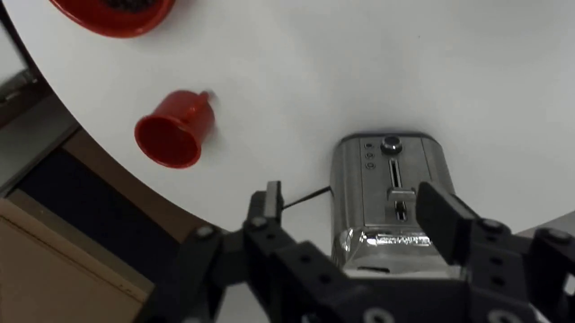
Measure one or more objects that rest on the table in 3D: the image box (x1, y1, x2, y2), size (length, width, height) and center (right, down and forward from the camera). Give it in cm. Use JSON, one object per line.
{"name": "red mug", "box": [134, 90, 215, 168], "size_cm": [9.0, 8.8, 8.1], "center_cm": [-15.5, -5.1, 47.1]}

